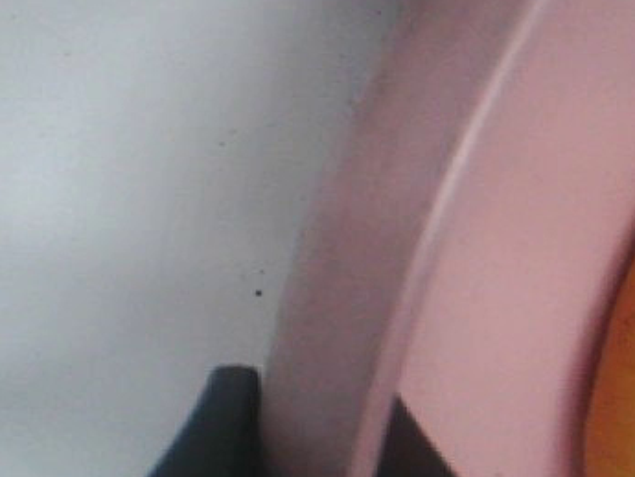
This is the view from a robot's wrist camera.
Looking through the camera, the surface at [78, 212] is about 0.18 metres away.
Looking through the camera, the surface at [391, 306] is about 0.08 metres away.
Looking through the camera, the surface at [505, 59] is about 0.07 metres away.
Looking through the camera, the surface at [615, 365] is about 0.15 metres away.
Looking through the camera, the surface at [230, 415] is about 0.10 metres away.
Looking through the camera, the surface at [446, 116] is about 0.08 metres away.
